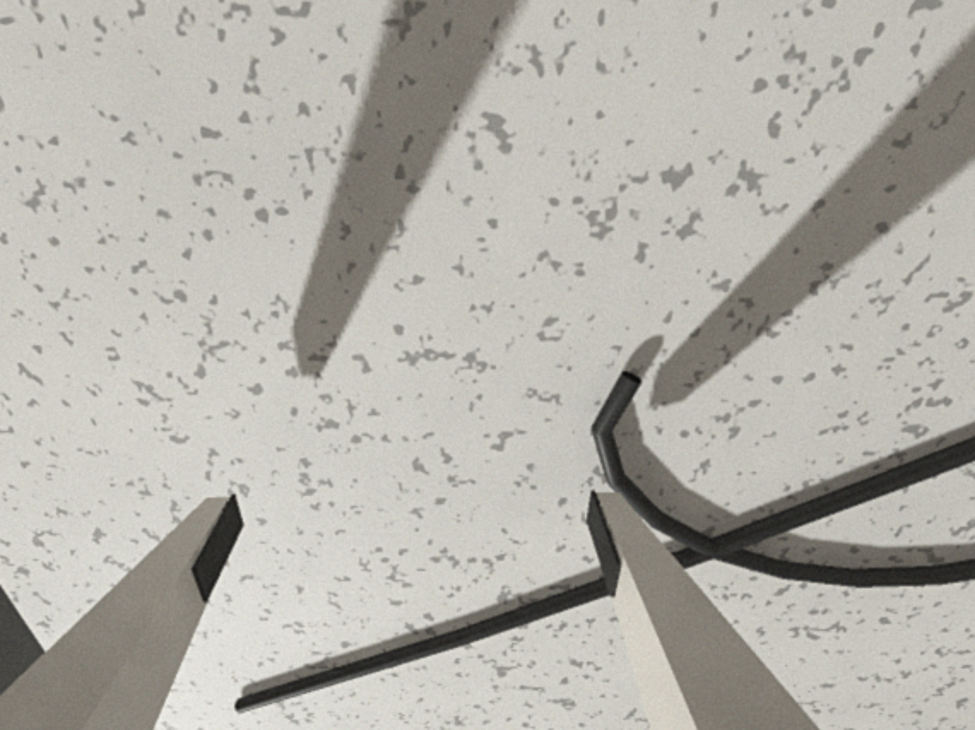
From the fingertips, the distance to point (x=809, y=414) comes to 0.103 m.
